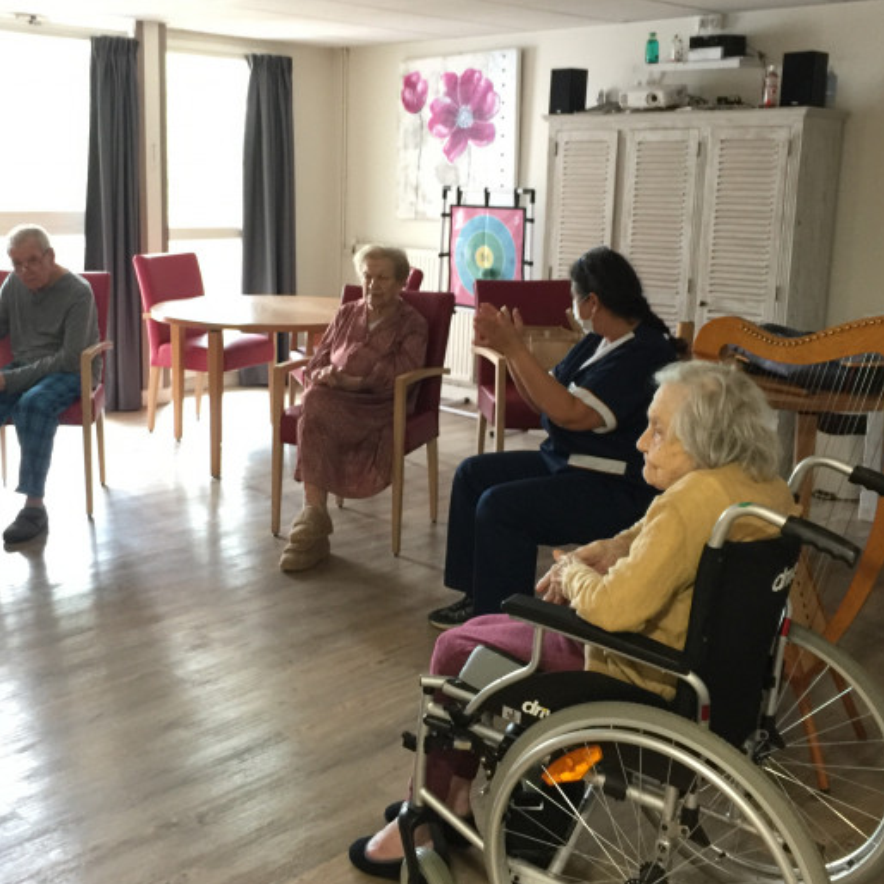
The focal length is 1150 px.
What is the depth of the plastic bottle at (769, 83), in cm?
496.1
